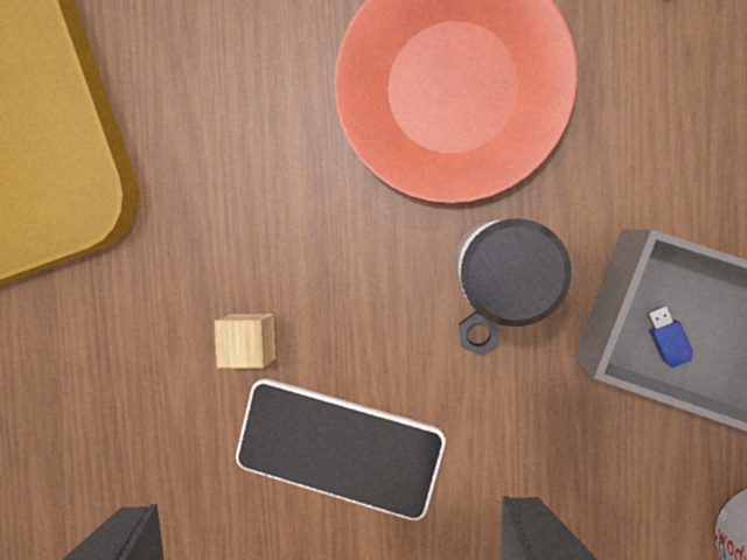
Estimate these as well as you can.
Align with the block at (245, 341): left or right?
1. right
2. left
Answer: 2
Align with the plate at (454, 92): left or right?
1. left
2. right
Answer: 2
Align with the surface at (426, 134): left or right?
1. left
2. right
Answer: 2
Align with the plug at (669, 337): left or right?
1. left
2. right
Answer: 2
